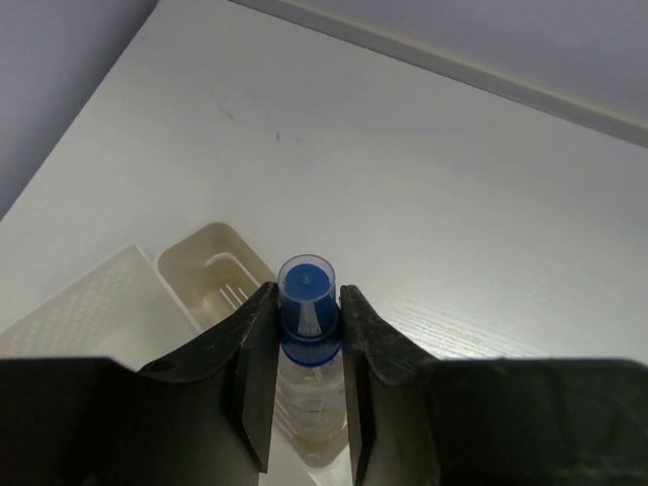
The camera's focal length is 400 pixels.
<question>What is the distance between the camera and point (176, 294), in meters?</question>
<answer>0.286 m</answer>
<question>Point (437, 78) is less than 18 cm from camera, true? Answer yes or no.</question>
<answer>No</answer>
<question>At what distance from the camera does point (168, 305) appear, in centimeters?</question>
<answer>30.6 cm</answer>
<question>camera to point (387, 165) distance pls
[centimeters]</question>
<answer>36.9 cm</answer>
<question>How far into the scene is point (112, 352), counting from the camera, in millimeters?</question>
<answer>296 mm</answer>
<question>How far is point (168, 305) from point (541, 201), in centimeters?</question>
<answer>33.9 cm</answer>
